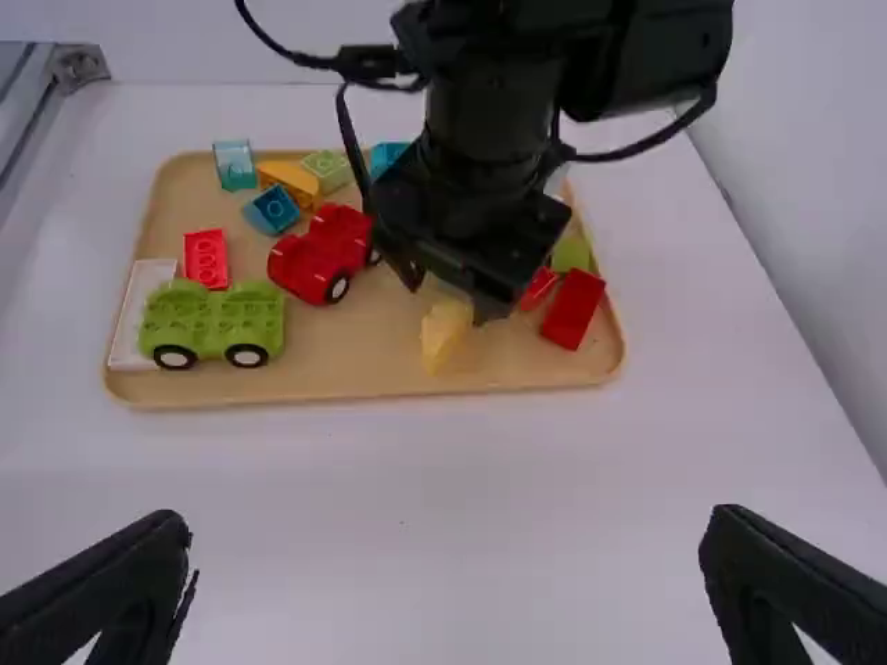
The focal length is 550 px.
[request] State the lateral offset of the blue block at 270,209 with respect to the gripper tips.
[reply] left by 15.0 cm
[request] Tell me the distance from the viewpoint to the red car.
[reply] approx. 42.6 cm
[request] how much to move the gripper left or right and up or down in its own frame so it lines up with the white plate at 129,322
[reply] left by 23.2 cm / down by 8.8 cm
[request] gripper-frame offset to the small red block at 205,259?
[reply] left by 19.3 cm / down by 5.9 cm / forward by 34.5 cm
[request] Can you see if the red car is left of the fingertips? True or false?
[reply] true
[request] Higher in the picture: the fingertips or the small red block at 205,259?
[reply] the small red block at 205,259
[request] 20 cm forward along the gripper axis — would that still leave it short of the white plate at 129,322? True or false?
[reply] true
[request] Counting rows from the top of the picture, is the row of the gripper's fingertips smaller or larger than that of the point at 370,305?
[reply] larger
